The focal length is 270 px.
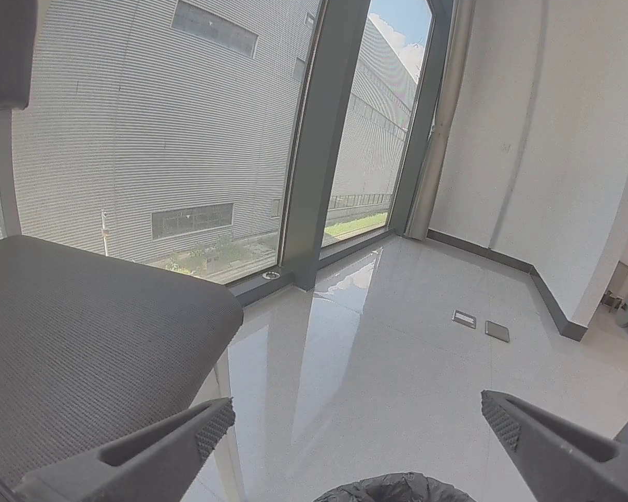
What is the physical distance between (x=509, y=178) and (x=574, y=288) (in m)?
1.273

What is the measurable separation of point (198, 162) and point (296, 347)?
61.8cm

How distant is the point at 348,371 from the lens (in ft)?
2.384

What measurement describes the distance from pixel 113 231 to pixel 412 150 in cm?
218.3

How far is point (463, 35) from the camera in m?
1.625

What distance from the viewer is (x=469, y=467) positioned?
436mm

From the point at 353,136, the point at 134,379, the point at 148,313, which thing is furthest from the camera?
the point at 353,136

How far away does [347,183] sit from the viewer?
1467 mm

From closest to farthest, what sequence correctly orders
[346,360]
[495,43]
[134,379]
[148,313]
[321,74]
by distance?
[134,379]
[148,313]
[346,360]
[321,74]
[495,43]

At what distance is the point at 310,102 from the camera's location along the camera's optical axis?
94.1cm

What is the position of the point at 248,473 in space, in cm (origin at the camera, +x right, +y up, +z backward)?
(-14.2, -43.1, -42.0)

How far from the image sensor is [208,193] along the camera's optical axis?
0.786 meters

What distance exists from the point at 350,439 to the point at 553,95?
284.2cm

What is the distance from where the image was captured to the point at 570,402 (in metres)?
0.592

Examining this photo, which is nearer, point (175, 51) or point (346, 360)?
point (175, 51)

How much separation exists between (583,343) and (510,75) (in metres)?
2.218

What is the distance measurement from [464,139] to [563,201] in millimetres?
1014

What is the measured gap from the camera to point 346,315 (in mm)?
1010

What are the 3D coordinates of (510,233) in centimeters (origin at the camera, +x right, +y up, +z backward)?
(177.5, 18.3, -204.6)

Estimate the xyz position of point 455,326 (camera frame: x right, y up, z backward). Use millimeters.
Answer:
(603, -324, -1020)

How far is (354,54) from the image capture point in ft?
2.783

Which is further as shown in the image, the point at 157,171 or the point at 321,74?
the point at 321,74

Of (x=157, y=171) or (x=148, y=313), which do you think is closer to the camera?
(x=148, y=313)
